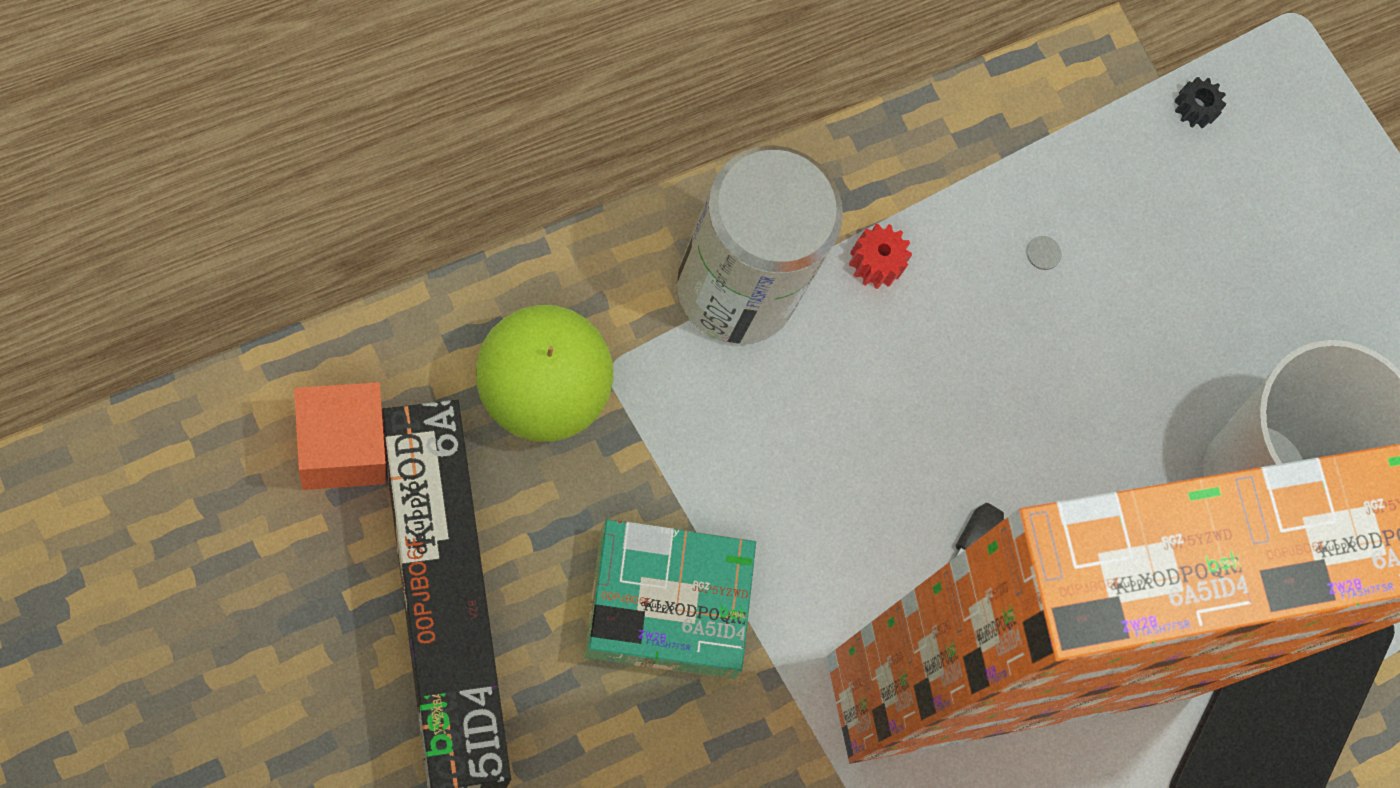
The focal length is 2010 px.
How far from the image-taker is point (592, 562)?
1.03m

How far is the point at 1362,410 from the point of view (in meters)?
1.05

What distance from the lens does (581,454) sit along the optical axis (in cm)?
105.0

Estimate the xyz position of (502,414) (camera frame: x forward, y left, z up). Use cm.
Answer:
(100.5, 9.9, -1.0)

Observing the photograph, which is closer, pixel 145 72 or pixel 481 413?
pixel 481 413

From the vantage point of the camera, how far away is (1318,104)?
1.18 m

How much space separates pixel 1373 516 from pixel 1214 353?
0.39 meters

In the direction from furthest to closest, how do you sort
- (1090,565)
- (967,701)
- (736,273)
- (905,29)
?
(905,29), (736,273), (967,701), (1090,565)

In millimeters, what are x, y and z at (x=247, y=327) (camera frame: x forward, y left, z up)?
(1823, 410, 60)

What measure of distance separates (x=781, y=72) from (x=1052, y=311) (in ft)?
2.99

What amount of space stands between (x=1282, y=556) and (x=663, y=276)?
440 mm

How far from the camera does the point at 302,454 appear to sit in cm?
98.5

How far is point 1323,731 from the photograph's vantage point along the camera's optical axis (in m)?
1.06

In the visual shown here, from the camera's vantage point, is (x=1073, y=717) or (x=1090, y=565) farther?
(x=1073, y=717)

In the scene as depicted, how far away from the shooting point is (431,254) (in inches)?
73.58

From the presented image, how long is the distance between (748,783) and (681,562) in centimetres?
11.6

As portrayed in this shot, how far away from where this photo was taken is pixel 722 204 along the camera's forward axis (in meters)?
0.97
